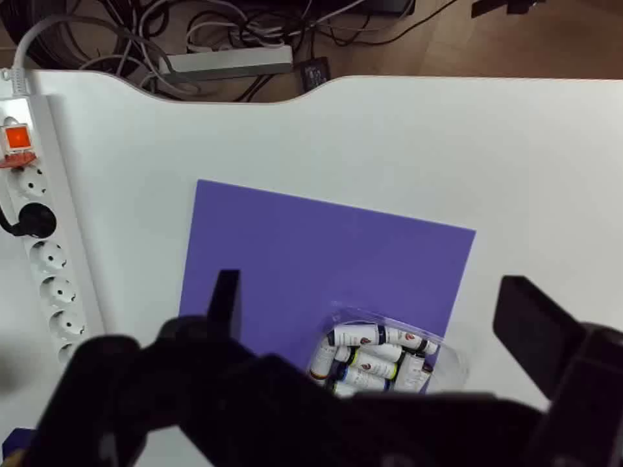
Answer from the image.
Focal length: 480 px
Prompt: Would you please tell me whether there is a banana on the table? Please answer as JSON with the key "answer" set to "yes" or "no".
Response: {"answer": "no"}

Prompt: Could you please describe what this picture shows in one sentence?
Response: Dark gripper fingers reach over a white table holding a purple sheet, a clear container of small bottles and a white power strip, with tangled cables beyond the table's edge.

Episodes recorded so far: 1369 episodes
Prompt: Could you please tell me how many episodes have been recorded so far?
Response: So far, 1369 episodes have been recorded.

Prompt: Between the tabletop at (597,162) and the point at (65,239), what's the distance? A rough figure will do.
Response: 59 cm

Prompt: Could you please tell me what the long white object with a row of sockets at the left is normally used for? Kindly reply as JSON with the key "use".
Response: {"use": "supplying mains power to several electrical devices at once"}

